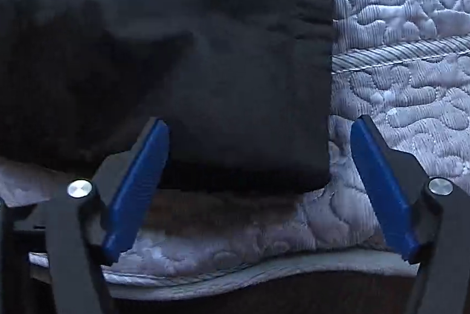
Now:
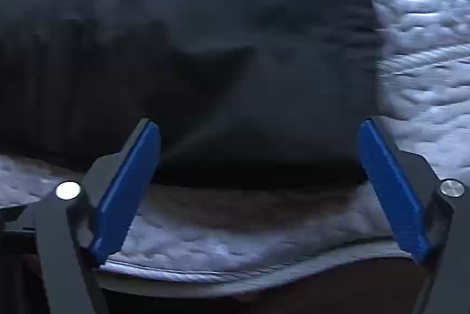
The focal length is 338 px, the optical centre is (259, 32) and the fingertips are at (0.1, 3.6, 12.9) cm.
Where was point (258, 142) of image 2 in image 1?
[192, 140]
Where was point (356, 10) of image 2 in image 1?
out of view
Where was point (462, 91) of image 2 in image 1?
[424, 92]
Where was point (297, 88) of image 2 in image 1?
[238, 82]
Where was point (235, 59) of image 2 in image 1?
[171, 47]
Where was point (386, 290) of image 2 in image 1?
[333, 305]
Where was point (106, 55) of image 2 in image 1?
[43, 37]
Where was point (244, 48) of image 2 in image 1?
[183, 35]
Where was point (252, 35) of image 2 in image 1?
[192, 21]
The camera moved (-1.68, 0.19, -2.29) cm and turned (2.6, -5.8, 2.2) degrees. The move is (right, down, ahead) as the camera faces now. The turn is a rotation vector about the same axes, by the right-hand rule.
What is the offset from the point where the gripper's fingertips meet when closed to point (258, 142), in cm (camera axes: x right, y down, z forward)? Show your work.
Match in image 1: (192, 140)
Lens distortion: too large to triangulate
Estimated depth: about 21.5 cm
Right of the camera: about -0.1 cm
Down from the camera: about 7.2 cm
Offset = (right, down, depth) - fingertips = (-0.1, 7.2, 21.5) - (0.1, 3.6, 12.9) = (-0.2, 3.6, 8.6) cm
If I closed now, would that point be between the fingertips? no
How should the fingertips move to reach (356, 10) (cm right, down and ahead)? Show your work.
Match in image 1: out of view, so can't triangulate
Estimated depth: about 26.5 cm
Right of the camera: about 7.8 cm
Down from the camera: about -1.8 cm
Offset = (right, down, depth) - fingertips = (7.8, -1.8, 26.5) - (0.1, 3.6, 12.9) = (7.7, -5.4, 13.6) cm
If I closed now, would that point be between the fingertips? no
